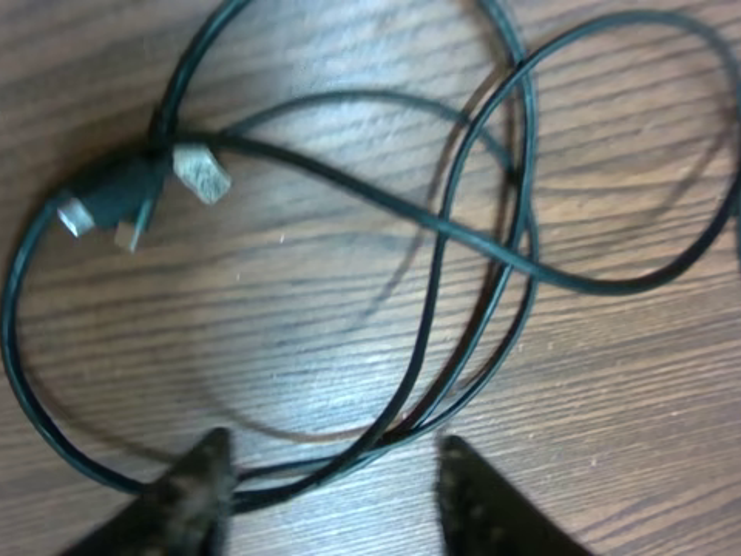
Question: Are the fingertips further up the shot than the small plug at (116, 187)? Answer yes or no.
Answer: No.

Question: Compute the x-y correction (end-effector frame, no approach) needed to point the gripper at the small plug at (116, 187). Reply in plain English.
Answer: 6.1 cm left and 3.5 cm up to line up with the small plug at (116, 187).

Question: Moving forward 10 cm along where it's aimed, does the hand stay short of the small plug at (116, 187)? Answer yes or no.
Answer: No

